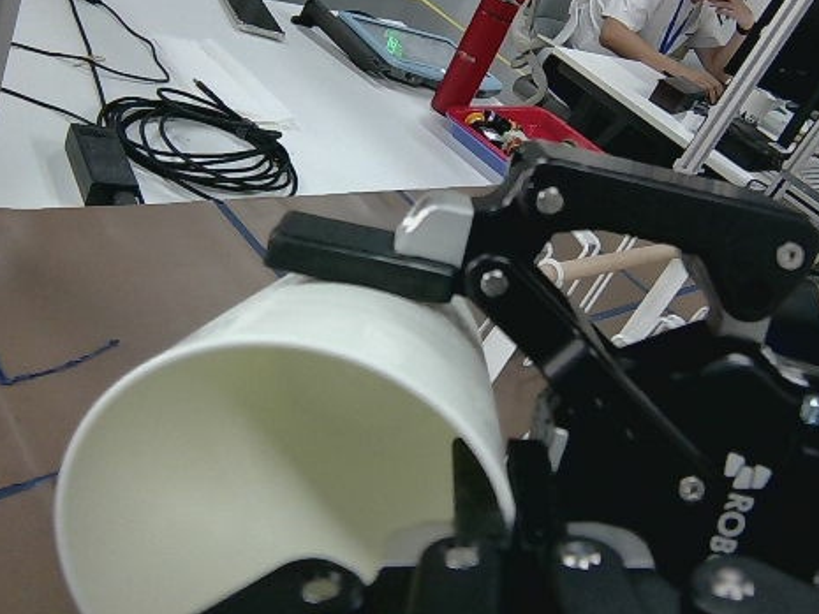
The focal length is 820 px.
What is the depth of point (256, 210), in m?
0.75
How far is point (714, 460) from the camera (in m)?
0.17
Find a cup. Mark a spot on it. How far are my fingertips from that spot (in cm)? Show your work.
Where the fingertips would meet: at (511, 489), depth ~ 16.0 cm
Cup: at (289, 435), depth ~ 18.4 cm
Ahead = object depth - fingertip depth = 18.4 - 16.0 = 2.4 cm
Right of the fingertips ~ -4.8 cm
Down from the fingertips ~ -0.4 cm
Distance = sqrt(ahead**2 + right**2 + down**2) = sqrt(2.4**2 + (-4.8)**2 + (-0.4)**2) = 5.4 cm
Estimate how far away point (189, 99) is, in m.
1.04
